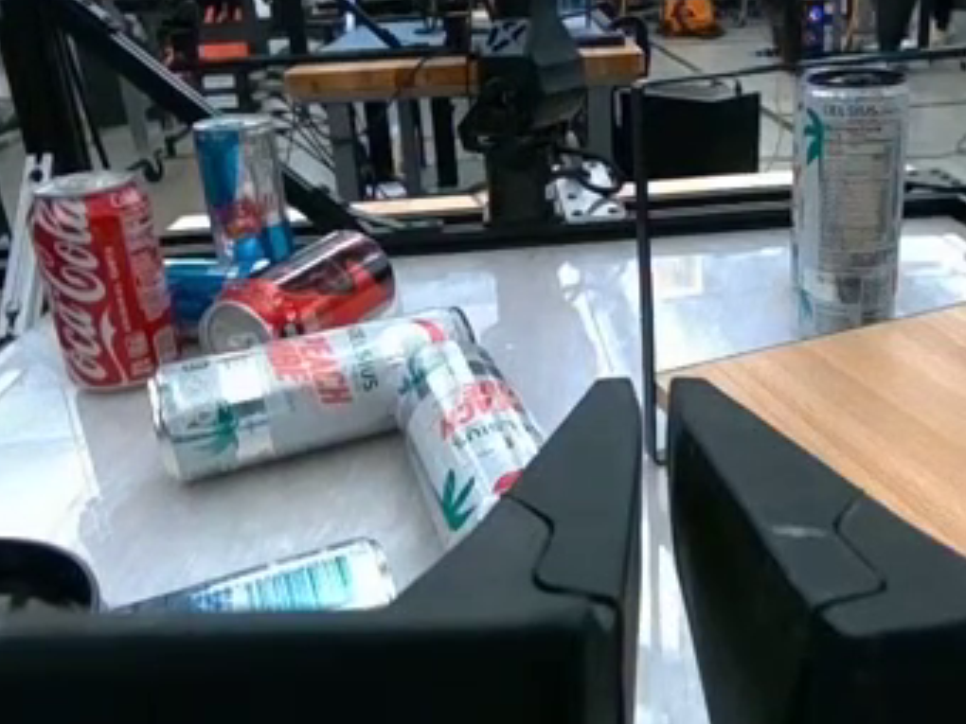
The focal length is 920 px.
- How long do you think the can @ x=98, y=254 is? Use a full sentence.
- In real life, the can @ x=98, y=254 is about 12.6 centimeters long.
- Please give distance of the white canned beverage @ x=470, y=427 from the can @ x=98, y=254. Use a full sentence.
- In the real scene, the white canned beverage @ x=470, y=427 and the can @ x=98, y=254 are separated by 28.4 centimeters, point to point.
